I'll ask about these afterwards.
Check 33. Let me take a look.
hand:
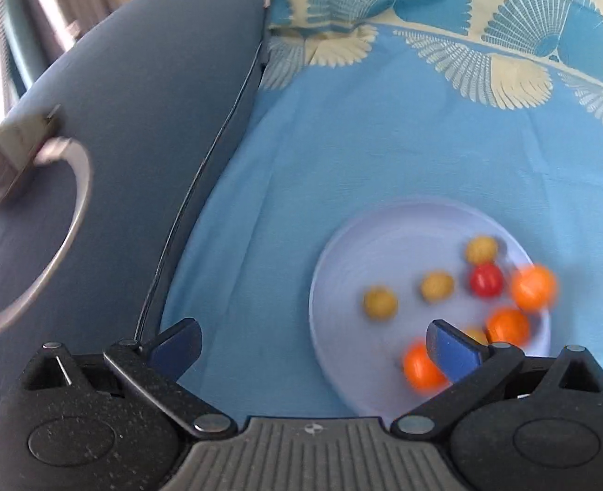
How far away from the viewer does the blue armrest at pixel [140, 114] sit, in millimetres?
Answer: 240mm.
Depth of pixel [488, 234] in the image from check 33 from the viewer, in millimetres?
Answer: 276mm.
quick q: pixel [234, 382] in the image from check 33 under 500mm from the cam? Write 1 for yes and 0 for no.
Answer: 1
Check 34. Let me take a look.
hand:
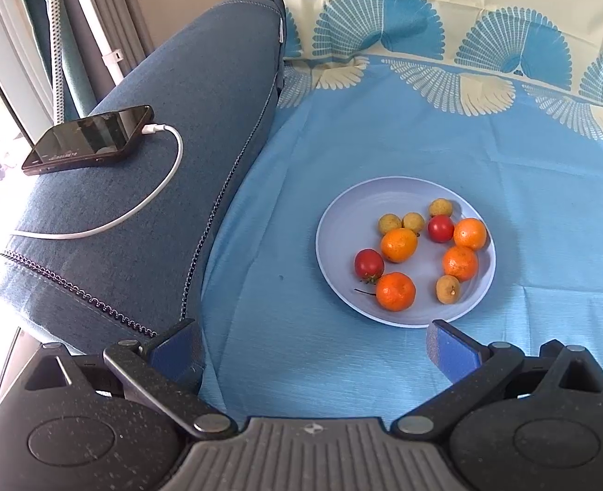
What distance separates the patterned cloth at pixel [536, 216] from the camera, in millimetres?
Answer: 385mm.
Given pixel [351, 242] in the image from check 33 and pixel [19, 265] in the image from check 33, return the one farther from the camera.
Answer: Pixel [351, 242] in the image from check 33.
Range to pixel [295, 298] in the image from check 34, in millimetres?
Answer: 362mm.
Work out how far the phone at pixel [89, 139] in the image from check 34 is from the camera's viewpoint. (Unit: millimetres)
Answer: 290mm.
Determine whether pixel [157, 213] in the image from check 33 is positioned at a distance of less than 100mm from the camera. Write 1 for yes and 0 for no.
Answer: 0
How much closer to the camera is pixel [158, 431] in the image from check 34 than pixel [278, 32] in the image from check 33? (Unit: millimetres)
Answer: 416mm.
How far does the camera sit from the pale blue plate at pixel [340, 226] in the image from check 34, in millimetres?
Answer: 392mm.
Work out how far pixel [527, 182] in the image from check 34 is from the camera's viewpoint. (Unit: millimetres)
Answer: 420mm.
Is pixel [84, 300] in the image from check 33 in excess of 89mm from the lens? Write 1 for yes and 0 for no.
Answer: 1
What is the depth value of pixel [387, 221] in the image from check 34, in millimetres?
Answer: 377mm.
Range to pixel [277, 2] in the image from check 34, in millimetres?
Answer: 579mm.
